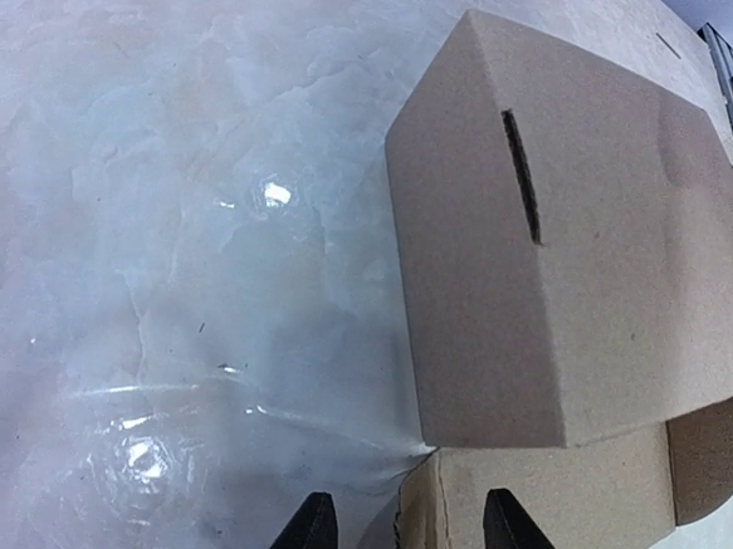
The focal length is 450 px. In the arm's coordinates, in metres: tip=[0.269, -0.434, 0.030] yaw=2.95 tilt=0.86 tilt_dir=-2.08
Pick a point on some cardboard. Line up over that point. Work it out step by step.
Cardboard: pixel (591, 300)
Going straight down, the gripper lands at: (383, 500)
Error right in the picture ≈ 0.022 m
Error up in the picture ≈ 0.040 m
Picture right, in the arm's axes = (cos(yaw), sin(yaw)) = (cos(2.95), sin(2.95)) = (-0.982, 0.190)
Picture up, in the arm's axes = (-sin(yaw), cos(yaw)) = (-0.190, -0.982)
Move = error right × picture right + error up × picture up = 0.022 × (-0.982, 0.190) + 0.040 × (-0.190, -0.982) = (-0.029, -0.035) m
New position = tip + move = (0.269, -0.434) + (-0.029, -0.035) = (0.240, -0.469) m
Distance to move = √((-0.029)² + (-0.035)²) = 0.045 m
Lined up already (within 0.02 m)? 0.045 ≥ 0.02, so no
